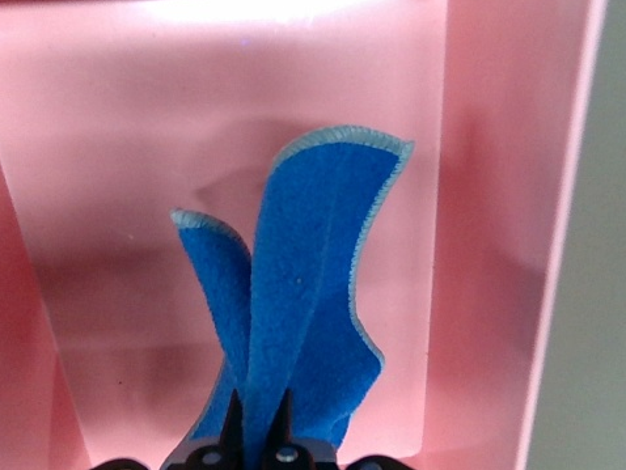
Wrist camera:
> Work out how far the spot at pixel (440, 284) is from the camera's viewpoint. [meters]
Around 0.287 m
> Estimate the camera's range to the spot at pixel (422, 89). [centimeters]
Around 25.0 cm
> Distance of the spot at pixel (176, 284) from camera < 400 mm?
Yep
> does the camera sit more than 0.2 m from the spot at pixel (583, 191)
Yep
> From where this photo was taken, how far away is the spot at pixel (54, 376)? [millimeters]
Around 283 mm
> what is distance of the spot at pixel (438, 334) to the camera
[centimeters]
Around 29.8 cm
